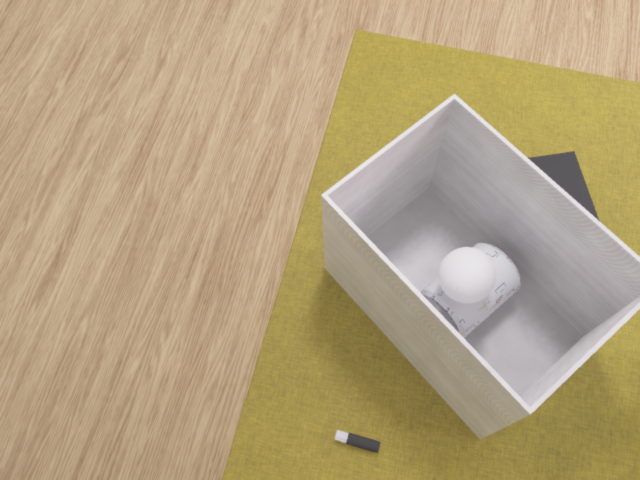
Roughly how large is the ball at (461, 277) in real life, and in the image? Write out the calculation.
Real span ≈ 6.4 cm
Edge pixels: (442, 287), (492, 262)
Apparent span = √((492 - 442)² + (287 - 262)²) = 56 px
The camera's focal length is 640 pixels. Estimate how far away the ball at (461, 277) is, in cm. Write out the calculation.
Depth = focal length × real span / apparent span = 640 × 6.4 / 56 = 73.1 cm
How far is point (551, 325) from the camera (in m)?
0.841
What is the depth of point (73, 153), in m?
1.988
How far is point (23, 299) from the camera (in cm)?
180.1
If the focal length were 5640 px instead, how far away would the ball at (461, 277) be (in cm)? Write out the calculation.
Depth = focal length × real span / apparent span = 5640 × 6.4 / 56 = 644.6 cm
